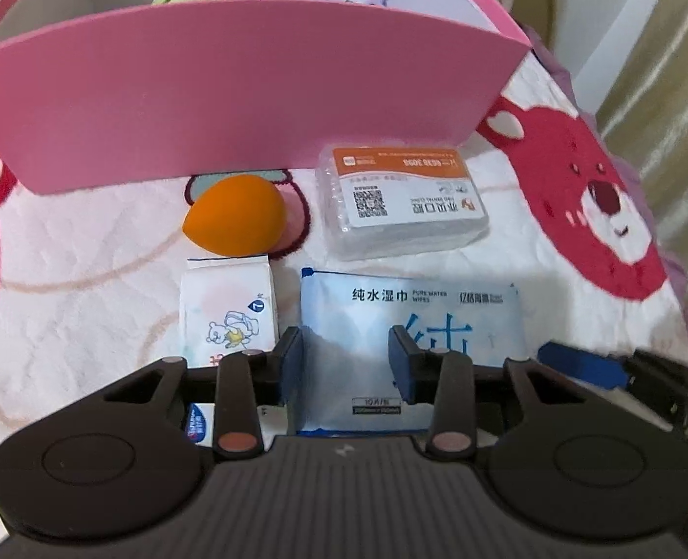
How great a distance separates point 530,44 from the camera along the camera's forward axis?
0.139 metres

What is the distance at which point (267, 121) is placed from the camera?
0.165m

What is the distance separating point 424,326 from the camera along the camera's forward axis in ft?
0.569

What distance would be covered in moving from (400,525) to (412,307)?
136mm

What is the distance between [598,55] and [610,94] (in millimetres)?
266

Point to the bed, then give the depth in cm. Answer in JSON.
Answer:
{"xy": [94, 253], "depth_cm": 16.2}

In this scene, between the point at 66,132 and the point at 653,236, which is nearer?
the point at 66,132

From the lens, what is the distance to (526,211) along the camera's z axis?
0.773 ft

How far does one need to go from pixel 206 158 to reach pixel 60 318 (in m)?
0.117

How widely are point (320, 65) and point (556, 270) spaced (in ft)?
0.652

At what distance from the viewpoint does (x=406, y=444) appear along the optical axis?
0.063m

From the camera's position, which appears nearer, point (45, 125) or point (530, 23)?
point (45, 125)

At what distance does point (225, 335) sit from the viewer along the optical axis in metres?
0.147

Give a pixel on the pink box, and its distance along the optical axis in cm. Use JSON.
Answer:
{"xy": [240, 96], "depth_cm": 14.5}

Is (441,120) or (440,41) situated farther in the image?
(441,120)

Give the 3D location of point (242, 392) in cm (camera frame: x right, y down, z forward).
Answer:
(-2.4, 2.6, 8.0)

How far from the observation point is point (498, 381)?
9.1cm

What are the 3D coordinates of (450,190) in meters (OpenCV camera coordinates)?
(0.059, -0.049, 0.192)

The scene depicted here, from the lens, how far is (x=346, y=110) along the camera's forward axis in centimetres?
16.8
